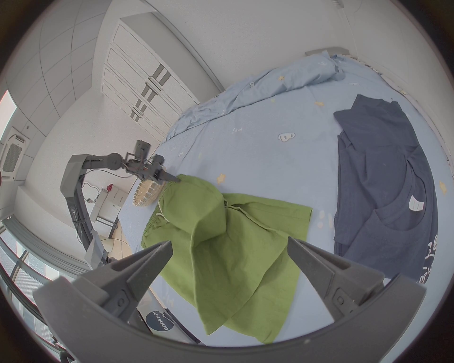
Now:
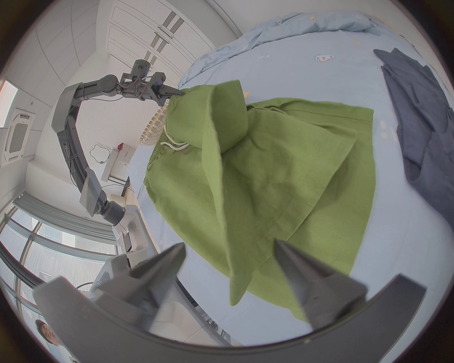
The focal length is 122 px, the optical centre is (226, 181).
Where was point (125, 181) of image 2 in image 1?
[113, 222]
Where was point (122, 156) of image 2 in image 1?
[111, 197]
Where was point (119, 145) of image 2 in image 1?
[108, 186]
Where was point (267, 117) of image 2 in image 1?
[234, 217]
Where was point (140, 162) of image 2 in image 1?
[133, 216]
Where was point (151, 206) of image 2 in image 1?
hidden
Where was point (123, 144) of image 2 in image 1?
[112, 185]
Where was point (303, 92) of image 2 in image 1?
[264, 185]
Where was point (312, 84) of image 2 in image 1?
[271, 174]
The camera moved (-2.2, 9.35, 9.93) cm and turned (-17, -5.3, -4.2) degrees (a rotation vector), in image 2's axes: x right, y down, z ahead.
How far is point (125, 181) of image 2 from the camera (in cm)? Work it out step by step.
Same point in image 1: (113, 222)
Lens distortion: too large to triangulate
Estimated depth ~ 282.9 cm
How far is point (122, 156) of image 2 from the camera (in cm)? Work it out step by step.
Same point in image 1: (111, 197)
Lens distortion: too large to triangulate
Estimated depth ~ 239.9 cm
